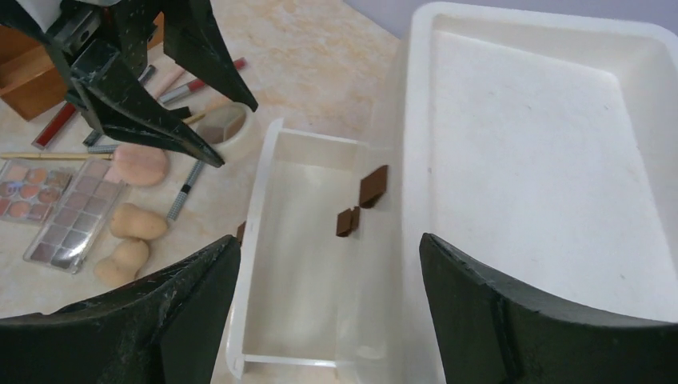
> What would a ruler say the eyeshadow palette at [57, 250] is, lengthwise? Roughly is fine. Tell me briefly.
My estimate is 12 centimetres.
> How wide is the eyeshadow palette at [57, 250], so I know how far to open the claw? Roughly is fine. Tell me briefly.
That'd be about 6 centimetres.
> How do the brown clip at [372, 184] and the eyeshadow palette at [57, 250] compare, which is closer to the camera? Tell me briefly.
The brown clip, I think.
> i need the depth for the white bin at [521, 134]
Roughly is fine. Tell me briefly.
It's 24 centimetres away.
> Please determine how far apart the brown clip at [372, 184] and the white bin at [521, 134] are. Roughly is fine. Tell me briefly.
~11 centimetres
